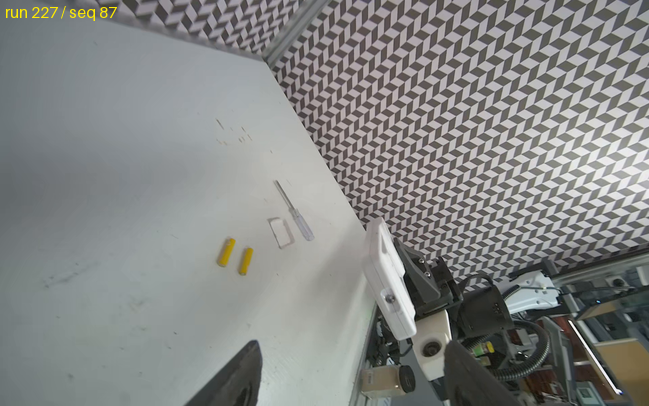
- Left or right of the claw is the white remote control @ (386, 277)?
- right
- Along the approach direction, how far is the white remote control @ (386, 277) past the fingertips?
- 3.5 inches
